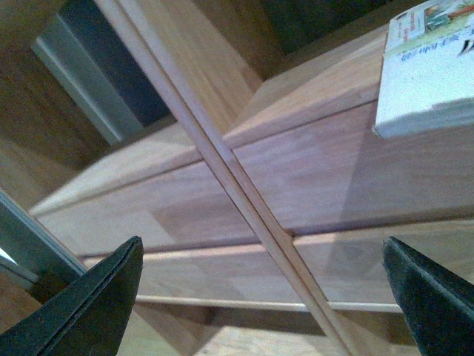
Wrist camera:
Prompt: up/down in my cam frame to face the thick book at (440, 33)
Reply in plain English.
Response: Up.

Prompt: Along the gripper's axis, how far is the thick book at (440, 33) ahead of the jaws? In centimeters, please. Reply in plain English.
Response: About 16.9 cm, forward only.

